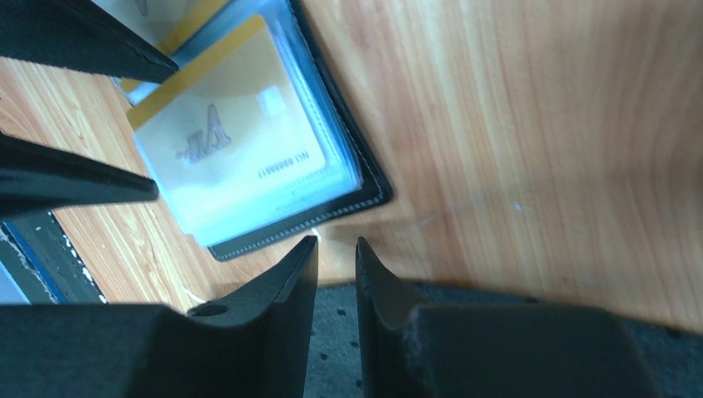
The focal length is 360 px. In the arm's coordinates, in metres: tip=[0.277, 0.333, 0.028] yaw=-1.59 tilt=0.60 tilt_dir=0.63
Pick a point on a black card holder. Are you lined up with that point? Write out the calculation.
Black card holder: at (374, 195)
Going straight down, the gripper lands at: (341, 235)
Error right in the image ≈ 0.017 m
Error up in the image ≈ 0.024 m
Image right, in the arm's axes = (cos(yaw), sin(yaw)) = (cos(-1.59), sin(-1.59)) = (-0.019, -1.000)
Image up, in the arm's axes = (-sin(yaw), cos(yaw)) = (1.000, -0.019)
Move = error right × image right + error up × image up = 0.017 × (-0.019, -1.000) + 0.024 × (1.000, -0.019) = (0.024, -0.017) m
Goal = tip + move = (0.277, 0.333) + (0.024, -0.017) = (0.301, 0.316) m
Distance to move = √(0.024² + (-0.017)²) = 0.029 m
Lined up (within 0.02 m)? 0.029 ≥ 0.02, so no
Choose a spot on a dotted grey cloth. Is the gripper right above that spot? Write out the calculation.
Dotted grey cloth: at (672, 348)
Going straight down, the gripper lands at: (341, 235)
Error right in the image ≈ 0.118 m
Error up in the image ≈ -0.011 m
Image right, in the arm's axes = (cos(yaw), sin(yaw)) = (cos(-1.59), sin(-1.59)) = (-0.019, -1.000)
Image up, in the arm's axes = (-sin(yaw), cos(yaw)) = (1.000, -0.019)
Move = error right × image right + error up × image up = 0.118 × (-0.019, -1.000) + (-0.011) × (1.000, -0.019) = (-0.013, -0.118) m
Goal = tip + move = (0.277, 0.333) + (-0.013, -0.118) = (0.264, 0.215) m
Distance to move = √((-0.013)² + (-0.118)²) = 0.119 m
Lined up (within 0.02 m)? 0.119 ≥ 0.02, so no
